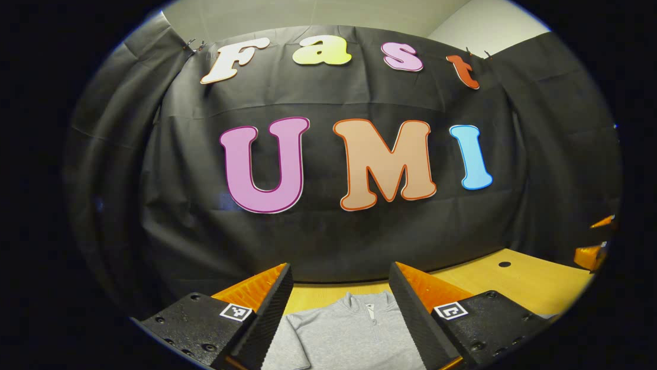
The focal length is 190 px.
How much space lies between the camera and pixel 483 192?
0.538 metres

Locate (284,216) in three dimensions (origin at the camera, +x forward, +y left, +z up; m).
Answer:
(0.585, 0.140, -0.113)

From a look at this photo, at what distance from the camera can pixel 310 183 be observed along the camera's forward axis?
0.586 metres

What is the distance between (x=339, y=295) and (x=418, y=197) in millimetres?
448

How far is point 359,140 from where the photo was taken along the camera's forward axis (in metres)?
0.586

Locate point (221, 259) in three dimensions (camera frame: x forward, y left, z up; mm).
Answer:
(590, 414, -323)

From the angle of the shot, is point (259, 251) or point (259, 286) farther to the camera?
point (259, 251)

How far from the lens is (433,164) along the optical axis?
1.859 feet

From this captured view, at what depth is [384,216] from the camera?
1.914ft

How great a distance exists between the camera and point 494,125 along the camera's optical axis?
543 mm

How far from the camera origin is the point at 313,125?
591 millimetres

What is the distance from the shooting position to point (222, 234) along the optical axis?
58.6 centimetres

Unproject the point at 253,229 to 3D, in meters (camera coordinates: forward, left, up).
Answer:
(0.586, 0.254, -0.171)

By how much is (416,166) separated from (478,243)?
0.443 m

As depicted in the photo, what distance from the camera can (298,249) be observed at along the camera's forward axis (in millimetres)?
588

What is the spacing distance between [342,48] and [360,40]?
121 mm

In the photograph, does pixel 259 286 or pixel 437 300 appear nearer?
pixel 437 300

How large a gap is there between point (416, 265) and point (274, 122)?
2.425ft

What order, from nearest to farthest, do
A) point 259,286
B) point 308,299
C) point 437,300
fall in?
point 437,300 → point 259,286 → point 308,299

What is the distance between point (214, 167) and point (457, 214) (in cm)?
86.9

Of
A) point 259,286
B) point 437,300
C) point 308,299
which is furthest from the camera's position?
point 308,299

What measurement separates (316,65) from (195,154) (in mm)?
616

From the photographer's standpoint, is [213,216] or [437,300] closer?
[437,300]
